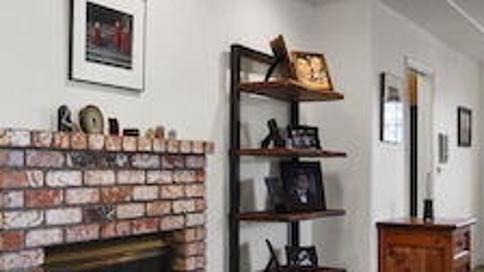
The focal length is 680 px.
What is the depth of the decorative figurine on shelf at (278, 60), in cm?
408.6
